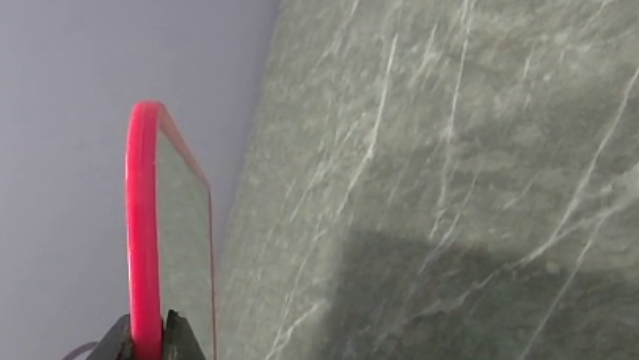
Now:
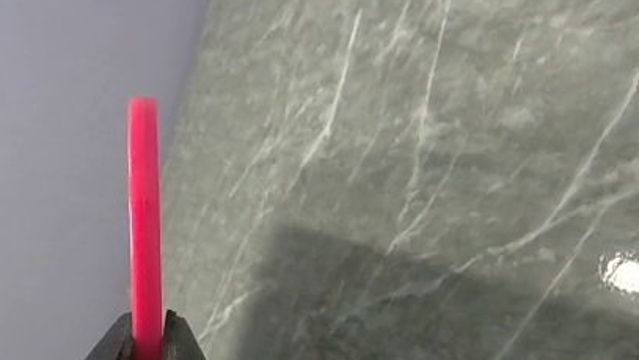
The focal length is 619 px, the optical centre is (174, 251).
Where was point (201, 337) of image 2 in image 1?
[268, 357]
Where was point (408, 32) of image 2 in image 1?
[436, 54]
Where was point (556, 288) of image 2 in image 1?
[561, 301]
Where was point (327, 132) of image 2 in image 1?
[370, 155]
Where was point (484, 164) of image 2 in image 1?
[500, 181]
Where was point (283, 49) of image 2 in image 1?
[333, 75]
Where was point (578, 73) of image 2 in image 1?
[578, 88]
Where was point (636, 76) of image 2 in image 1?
[627, 89]
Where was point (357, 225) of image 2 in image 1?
[395, 245]
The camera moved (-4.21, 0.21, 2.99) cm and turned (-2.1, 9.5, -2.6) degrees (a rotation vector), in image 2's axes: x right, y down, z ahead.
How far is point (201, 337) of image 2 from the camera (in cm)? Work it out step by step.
In image 1: (268, 357)
Lens distortion: small
Corrected for the turn = (268, 357) rotated by (2.1, -9.5, 2.6) degrees = (160, 335)
Parallax in x = 160 − 201 = -41 px
Pixels from centre = 160 − 174 = -14 px
Depth = (focal length × move right − pixels from centre × move ahead) / parallax = (619 × (-4.21) − (-14) × 2.99) / (-41) = (-2605.99 − (-41.86)) / (-41) = -2564.13 / (-41) = 62.5 cm
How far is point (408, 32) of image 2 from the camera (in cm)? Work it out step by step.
In image 1: (436, 54)
Lens distortion: small
Corrected for the turn = (436, 54) rotated by (2.1, -9.5, 2.6) degrees = (333, 50)
Parallax in x = 333 − 408 = -75 px
Pixels from centre = 333 − 174 = 159 px
Depth = (focal length × move right − pixels from centre × move ahead) / parallax = (619 × (-4.21) − 159 × 2.99) / (-75) = (-2605.99 − 475.41) / (-75) = -3081.4 / (-75) = 41.1 cm
